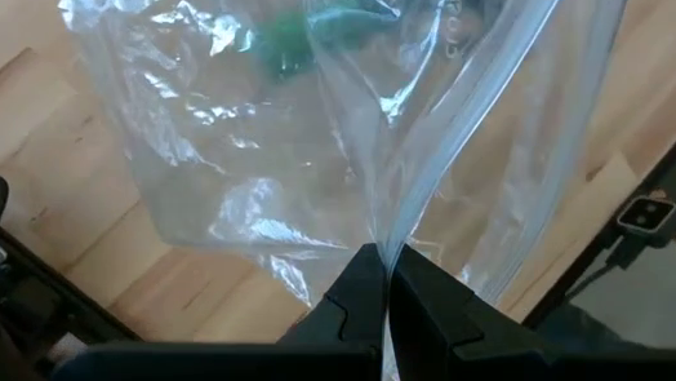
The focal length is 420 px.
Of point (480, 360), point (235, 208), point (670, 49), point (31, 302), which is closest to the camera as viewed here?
point (480, 360)

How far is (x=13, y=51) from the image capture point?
0.995 feet

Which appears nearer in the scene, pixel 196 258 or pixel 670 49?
pixel 196 258

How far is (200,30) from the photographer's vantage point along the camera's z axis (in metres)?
0.326

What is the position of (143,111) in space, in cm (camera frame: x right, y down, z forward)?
(-15.4, -6.2, 33.0)

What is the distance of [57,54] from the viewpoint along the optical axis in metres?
0.311

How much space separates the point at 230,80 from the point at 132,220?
0.138m

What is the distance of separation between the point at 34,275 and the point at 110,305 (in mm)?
60

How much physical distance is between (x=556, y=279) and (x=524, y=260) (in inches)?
2.17

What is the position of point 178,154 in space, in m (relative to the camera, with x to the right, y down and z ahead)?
(-0.129, -0.029, 0.339)

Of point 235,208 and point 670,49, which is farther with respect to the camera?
point 670,49

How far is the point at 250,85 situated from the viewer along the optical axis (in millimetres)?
338

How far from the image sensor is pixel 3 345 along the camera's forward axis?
7.99 inches

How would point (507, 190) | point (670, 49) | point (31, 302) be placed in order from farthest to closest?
1. point (670, 49)
2. point (507, 190)
3. point (31, 302)

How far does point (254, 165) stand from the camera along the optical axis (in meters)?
0.351

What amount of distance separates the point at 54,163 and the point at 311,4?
233 mm

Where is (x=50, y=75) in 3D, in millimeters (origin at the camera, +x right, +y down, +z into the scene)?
(-216, -86, 311)

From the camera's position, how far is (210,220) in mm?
353

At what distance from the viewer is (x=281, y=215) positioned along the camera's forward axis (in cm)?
36.2

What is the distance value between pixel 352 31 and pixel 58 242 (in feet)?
0.926

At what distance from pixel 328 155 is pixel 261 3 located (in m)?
0.131

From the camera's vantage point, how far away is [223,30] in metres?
0.328

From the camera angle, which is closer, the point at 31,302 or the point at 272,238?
the point at 31,302
